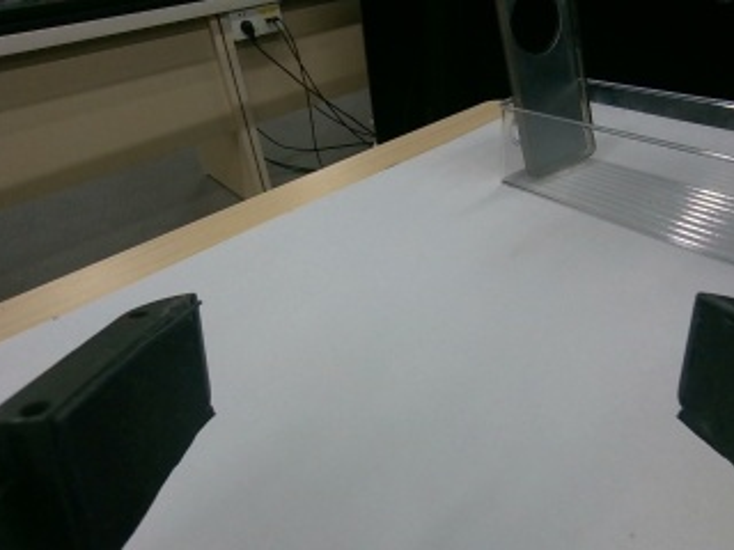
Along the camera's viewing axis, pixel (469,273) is thirty-five centimetres out.
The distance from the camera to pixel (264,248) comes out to forty-two centimetres.
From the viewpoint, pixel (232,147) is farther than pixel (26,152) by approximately forty centimetres.
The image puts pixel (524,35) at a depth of forty-one centimetres.
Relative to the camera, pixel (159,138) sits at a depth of one hundred fifty-nine centimetres.
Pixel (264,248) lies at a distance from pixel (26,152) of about one hundred thirty-four centimetres.
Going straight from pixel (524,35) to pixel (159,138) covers one hundred forty-three centimetres.
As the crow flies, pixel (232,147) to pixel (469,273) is one hundred sixty-three centimetres.
